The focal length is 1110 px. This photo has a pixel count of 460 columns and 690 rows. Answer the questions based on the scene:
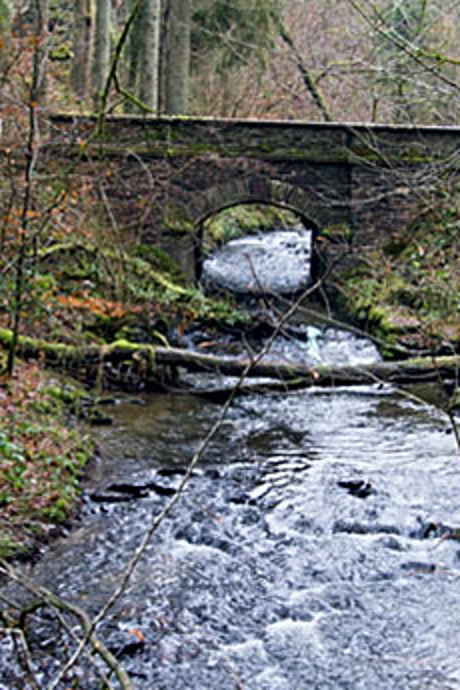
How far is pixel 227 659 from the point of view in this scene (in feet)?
25.1

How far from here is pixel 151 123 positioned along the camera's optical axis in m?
20.4

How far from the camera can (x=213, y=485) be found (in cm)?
1157

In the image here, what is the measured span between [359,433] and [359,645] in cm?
610

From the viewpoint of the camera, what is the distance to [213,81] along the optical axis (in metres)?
25.4

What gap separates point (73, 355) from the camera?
1445 centimetres

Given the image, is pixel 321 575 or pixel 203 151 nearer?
pixel 321 575

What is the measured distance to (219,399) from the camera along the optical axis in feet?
50.2

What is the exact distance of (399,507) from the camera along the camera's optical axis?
10.9 metres

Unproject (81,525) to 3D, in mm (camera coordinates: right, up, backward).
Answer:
(-1328, -1615, -10138)

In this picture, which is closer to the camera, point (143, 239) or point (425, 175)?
point (425, 175)

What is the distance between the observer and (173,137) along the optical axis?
2030 centimetres

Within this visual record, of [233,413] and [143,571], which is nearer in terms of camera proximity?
[143,571]

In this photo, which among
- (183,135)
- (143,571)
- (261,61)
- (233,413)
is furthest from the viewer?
(261,61)

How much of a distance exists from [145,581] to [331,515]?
2.40 metres

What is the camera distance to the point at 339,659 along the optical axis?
7.72 metres

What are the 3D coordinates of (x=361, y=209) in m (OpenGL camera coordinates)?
(2.54, 2.63, -21.36)

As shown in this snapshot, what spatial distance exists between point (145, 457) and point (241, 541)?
2.81 meters

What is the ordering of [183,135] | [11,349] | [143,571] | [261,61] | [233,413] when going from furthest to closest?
[261,61]
[183,135]
[233,413]
[11,349]
[143,571]

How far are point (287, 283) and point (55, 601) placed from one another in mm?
19694

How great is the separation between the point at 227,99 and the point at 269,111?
1012 millimetres

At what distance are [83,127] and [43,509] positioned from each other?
25.8 feet

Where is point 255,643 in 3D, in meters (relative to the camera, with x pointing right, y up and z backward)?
(0.18, -2.11, -7.92)
